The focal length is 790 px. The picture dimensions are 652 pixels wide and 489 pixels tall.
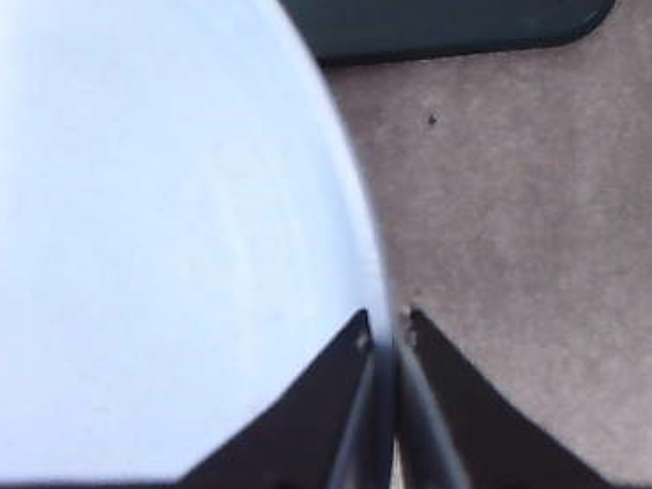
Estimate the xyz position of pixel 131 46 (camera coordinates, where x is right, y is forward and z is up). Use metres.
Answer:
(-0.041, 0.168, 0.042)

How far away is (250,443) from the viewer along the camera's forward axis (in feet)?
0.29

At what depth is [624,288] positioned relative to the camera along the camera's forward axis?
10.68 inches

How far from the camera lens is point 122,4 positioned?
0.17 m

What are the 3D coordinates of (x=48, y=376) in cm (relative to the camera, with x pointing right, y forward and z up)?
(-6.6, 20.0, -3.1)

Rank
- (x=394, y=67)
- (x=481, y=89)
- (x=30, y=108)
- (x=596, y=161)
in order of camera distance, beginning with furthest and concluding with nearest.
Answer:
(x=394, y=67) → (x=481, y=89) → (x=596, y=161) → (x=30, y=108)

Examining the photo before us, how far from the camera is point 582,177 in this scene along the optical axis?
0.934 feet

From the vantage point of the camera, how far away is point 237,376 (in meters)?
0.17

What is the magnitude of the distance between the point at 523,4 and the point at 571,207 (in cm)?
8.3

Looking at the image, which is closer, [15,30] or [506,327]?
[15,30]

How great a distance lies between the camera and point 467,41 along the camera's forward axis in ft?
1.01

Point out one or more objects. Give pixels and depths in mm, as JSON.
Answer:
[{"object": "light-blue plate", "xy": [39, 196], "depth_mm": 190}]

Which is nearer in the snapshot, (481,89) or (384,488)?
(384,488)

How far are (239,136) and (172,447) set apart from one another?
0.07 meters

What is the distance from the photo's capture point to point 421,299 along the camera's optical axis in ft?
1.02

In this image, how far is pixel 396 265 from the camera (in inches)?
12.53

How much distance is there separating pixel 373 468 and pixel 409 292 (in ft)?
0.65

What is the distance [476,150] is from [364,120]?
5.3 cm
